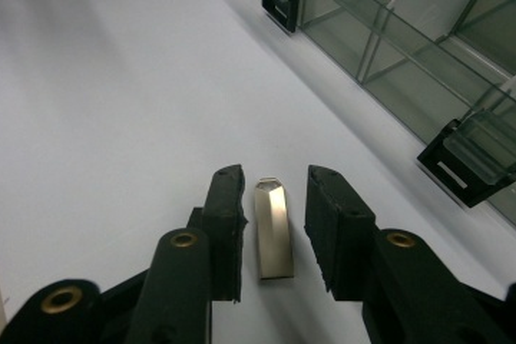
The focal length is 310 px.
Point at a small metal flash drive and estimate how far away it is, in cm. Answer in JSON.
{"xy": [274, 228], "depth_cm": 11.6}
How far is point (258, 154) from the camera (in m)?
0.135
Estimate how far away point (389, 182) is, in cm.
12.7
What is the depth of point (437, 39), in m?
0.159
